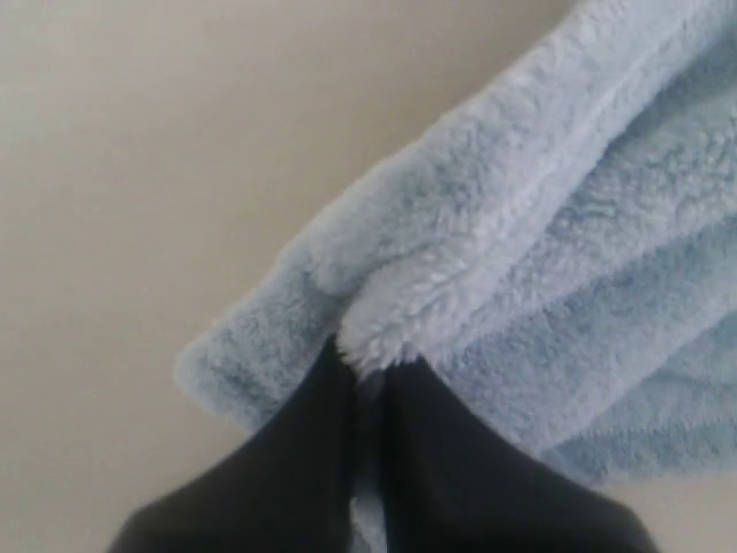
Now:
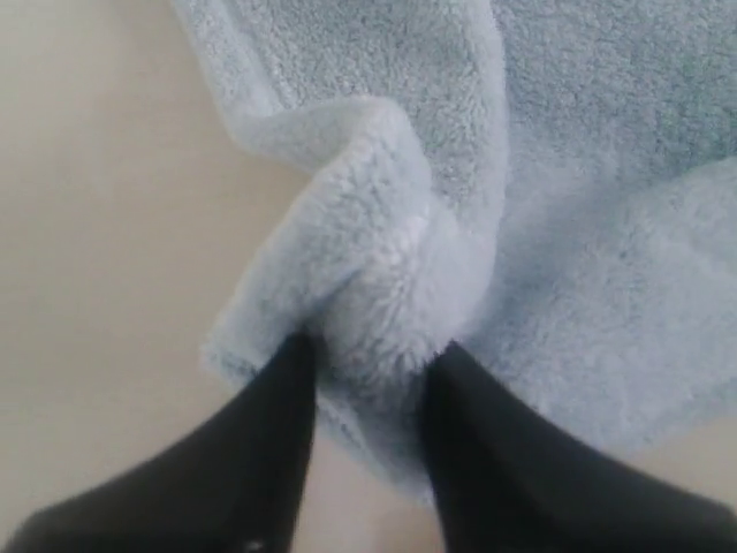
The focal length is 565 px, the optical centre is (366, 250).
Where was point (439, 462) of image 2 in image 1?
on the gripper
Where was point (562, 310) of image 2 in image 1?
hidden
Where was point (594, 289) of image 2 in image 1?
hidden
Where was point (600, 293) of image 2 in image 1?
hidden
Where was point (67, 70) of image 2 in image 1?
out of view
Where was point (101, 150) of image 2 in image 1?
out of view
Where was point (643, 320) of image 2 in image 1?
hidden
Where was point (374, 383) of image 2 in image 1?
moved
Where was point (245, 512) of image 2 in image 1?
on the gripper
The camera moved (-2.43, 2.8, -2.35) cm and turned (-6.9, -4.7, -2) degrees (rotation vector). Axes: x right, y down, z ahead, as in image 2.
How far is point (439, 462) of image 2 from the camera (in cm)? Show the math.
Match in image 1: it moves with the camera, so can't triangulate
Depth by eye: about 10.2 cm
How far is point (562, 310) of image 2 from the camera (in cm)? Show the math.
Match in image 1: hidden, so can't triangulate
Depth by eye: about 19.8 cm
